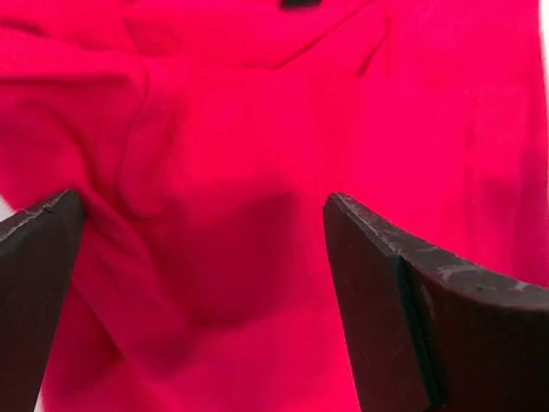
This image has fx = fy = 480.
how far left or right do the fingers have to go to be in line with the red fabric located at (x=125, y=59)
Best guess: 0.024 m left.
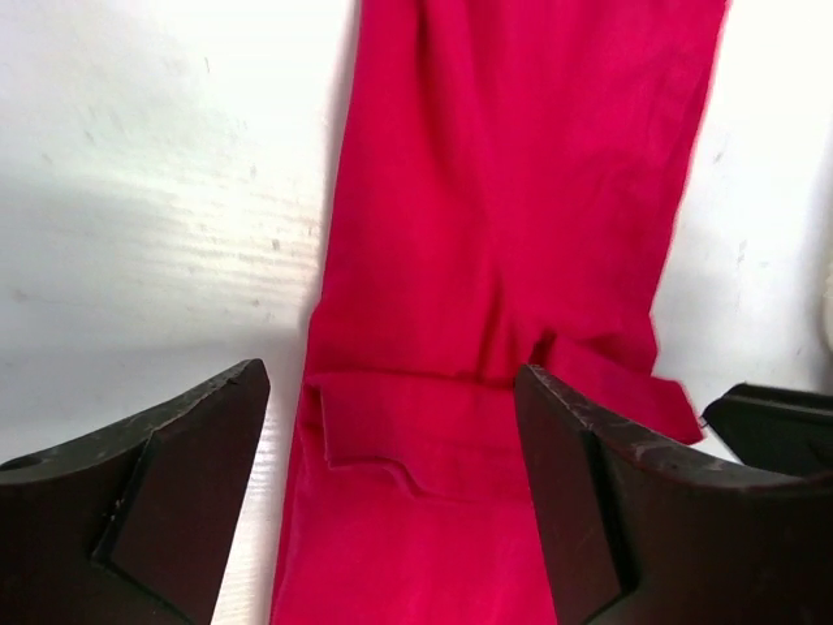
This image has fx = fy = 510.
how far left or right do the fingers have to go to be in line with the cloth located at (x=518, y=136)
Best guess: 0.055 m right.
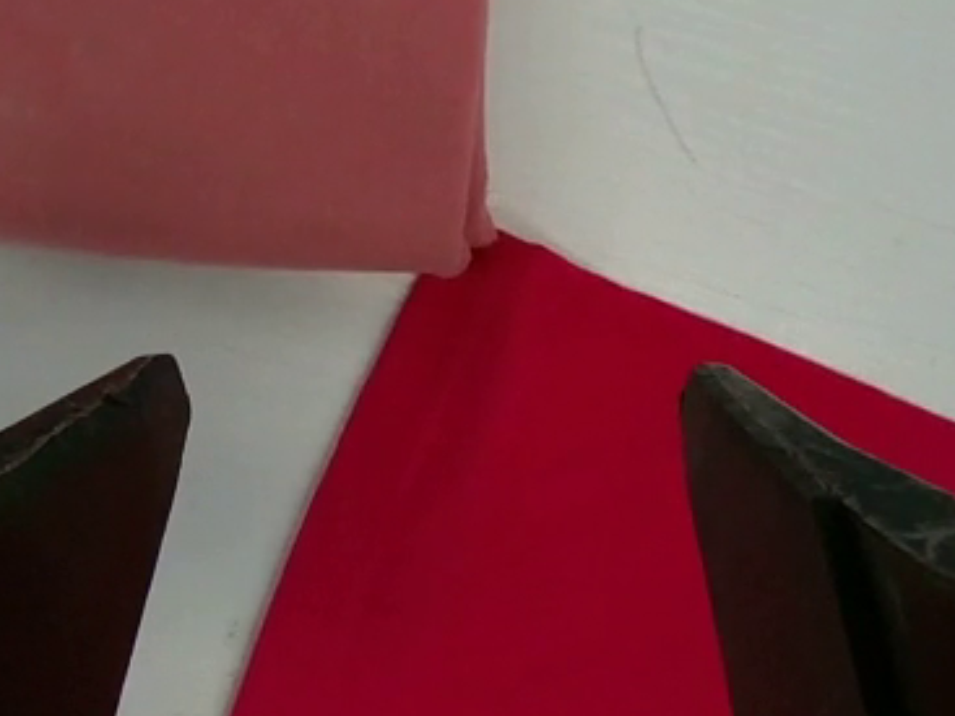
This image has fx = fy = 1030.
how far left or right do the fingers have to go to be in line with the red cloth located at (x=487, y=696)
Best guess: 0.011 m right.
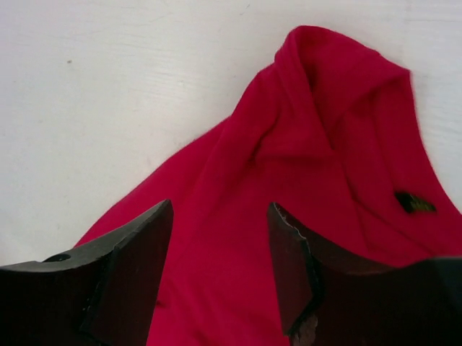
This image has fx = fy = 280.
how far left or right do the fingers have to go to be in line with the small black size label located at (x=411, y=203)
Best guess: 0.118 m right.
